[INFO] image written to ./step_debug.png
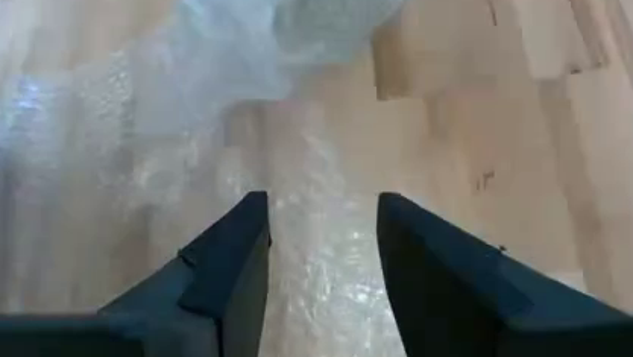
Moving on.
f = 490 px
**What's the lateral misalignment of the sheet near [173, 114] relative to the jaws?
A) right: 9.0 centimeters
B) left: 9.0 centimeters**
B

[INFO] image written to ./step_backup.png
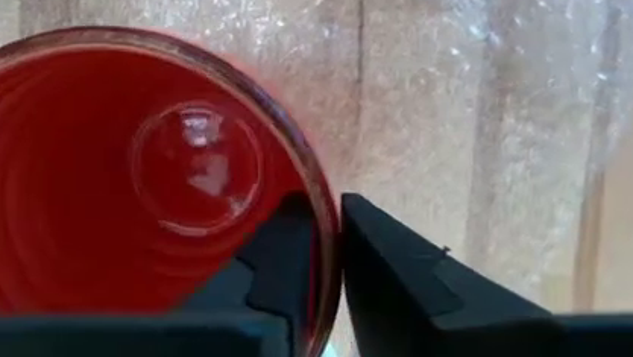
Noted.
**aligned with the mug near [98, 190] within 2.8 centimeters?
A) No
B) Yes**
A

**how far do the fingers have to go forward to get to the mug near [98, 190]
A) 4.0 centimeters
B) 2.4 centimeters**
A

